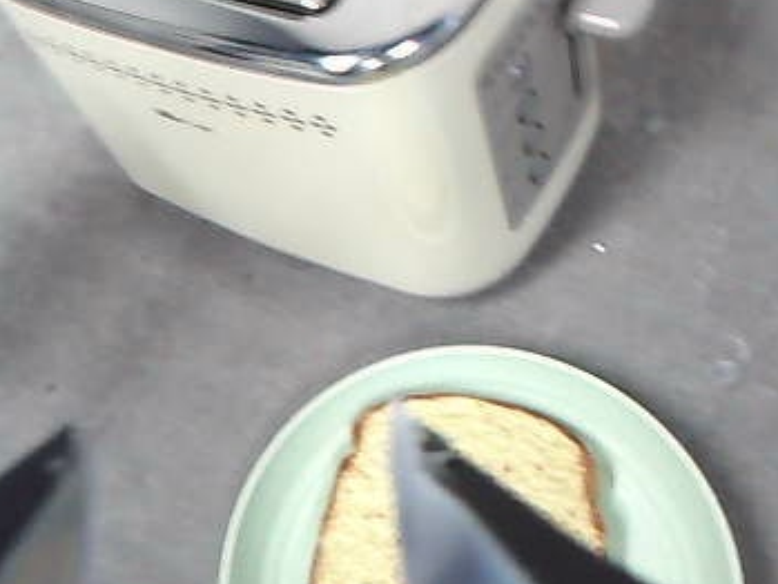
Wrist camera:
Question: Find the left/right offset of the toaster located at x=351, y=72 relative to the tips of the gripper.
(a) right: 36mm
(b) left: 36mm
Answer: (a)

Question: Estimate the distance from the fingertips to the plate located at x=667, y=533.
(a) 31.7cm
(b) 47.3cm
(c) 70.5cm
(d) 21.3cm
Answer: (a)

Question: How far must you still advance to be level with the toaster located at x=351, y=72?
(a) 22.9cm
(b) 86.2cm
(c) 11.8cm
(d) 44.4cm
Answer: (a)

